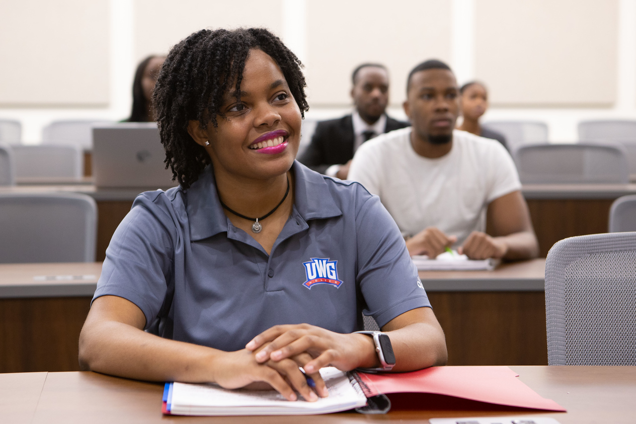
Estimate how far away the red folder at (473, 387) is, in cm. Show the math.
Edges: (359, 385), (550, 399)
Physical span ≈ 25.9 cm
Span in pixels = √((550 - 359)² + (399 - 385)²) = 192 px
Focal length ≈ 1470 px
Depth = focal length · physical span / span in pixels = 1470 · 25.9 / 192 = 198.3 cm
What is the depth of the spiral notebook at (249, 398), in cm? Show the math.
Edges: (166, 406), (359, 387)
Physical span ≈ 25.6 cm
Span in pixels = √((359 - 166)² + (406 - 387)²) = 194 px
Depth = focal length · physical span / span in pixels = 1470 · 25.6 / 194 = 194.0 cm
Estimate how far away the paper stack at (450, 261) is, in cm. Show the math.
Edges: (412, 260), (497, 260)
Physical span ≈ 15.8 cm
Span in pixels = 497 - 412 = 85 px
Depth = focal length · physical span / span in pixels = 1470 · 15.8 / 85 = 273.2 cm
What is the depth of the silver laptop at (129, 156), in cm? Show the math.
Edges: (94, 183), (177, 183)
Physical span ≈ 20.6 cm
Span in pixels = 177 - 94 = 83 px
Depth = focal length · physical span / span in pixels = 1470 · 20.6 / 83 = 364.8 cm
